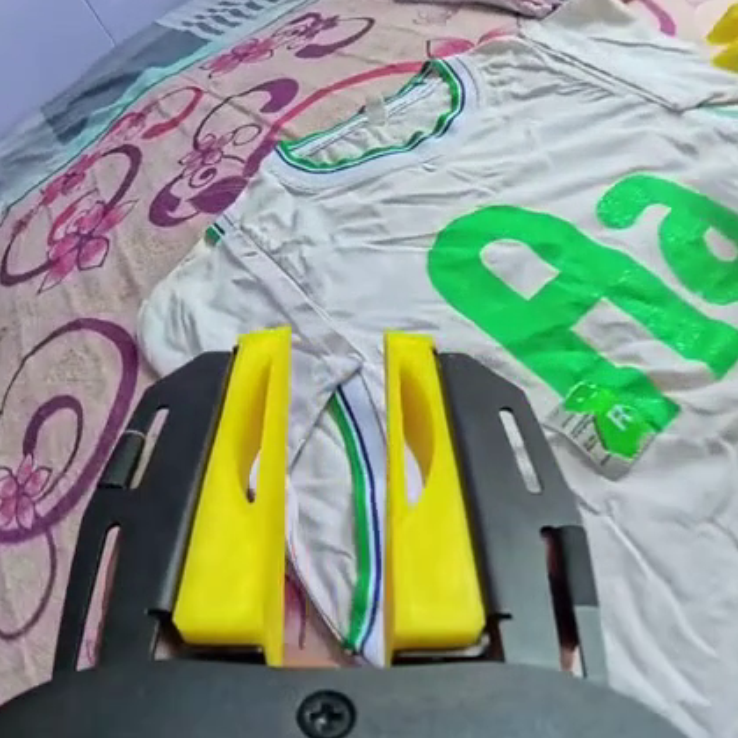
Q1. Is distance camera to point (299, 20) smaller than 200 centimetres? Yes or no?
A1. yes

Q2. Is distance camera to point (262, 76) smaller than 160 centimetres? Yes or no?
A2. yes

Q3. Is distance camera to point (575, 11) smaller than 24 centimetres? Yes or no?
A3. no

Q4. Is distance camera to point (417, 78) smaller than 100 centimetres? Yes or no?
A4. yes

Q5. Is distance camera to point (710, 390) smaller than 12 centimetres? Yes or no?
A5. no

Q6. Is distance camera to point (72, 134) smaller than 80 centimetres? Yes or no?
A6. no

